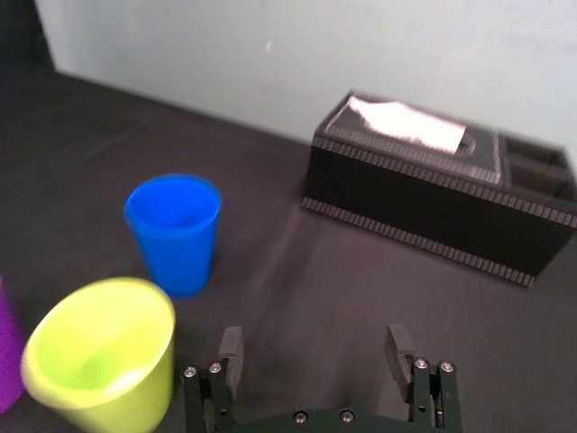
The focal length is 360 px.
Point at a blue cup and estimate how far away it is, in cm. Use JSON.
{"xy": [173, 209], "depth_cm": 28.7}
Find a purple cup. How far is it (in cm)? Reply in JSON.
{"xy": [11, 336], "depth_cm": 19.9}
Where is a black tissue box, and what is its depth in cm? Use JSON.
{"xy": [489, 205], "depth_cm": 30.5}
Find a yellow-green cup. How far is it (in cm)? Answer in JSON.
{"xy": [96, 358], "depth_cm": 20.9}
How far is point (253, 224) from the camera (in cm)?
36.8
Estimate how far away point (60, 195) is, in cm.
36.6
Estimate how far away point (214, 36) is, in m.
0.743
